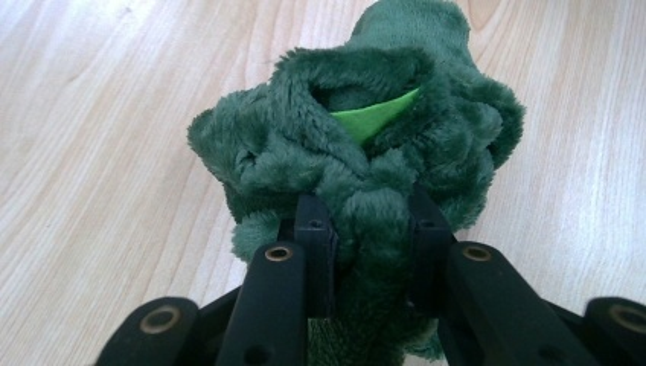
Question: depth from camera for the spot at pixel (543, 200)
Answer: ~6.5 inches.

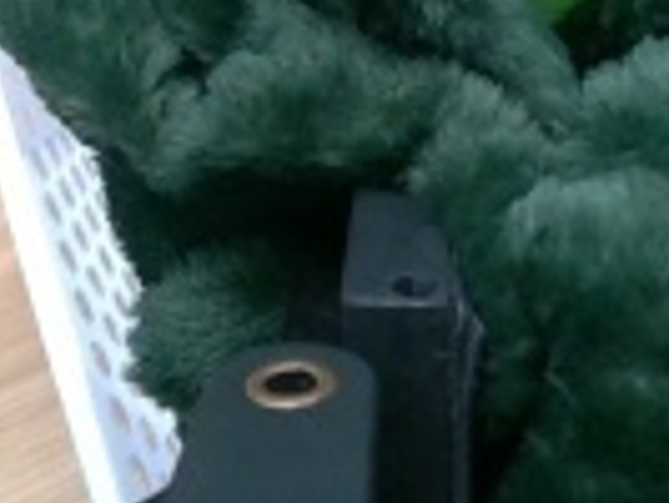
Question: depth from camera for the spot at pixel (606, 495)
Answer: ~3.0 inches.

